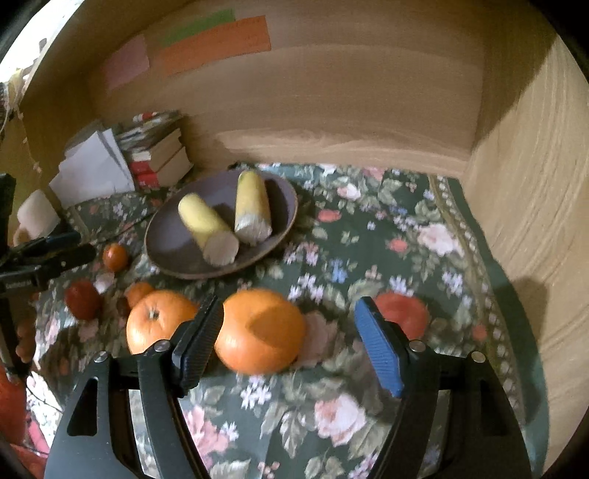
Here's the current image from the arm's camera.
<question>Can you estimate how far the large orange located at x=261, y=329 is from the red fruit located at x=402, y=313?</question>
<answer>About 9.0cm</answer>
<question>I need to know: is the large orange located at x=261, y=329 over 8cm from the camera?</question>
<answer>Yes</answer>
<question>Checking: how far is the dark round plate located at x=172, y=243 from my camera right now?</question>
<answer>About 25.2cm</answer>
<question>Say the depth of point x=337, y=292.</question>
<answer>About 19.4cm</answer>
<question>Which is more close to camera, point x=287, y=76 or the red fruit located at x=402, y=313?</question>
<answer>The red fruit located at x=402, y=313</answer>
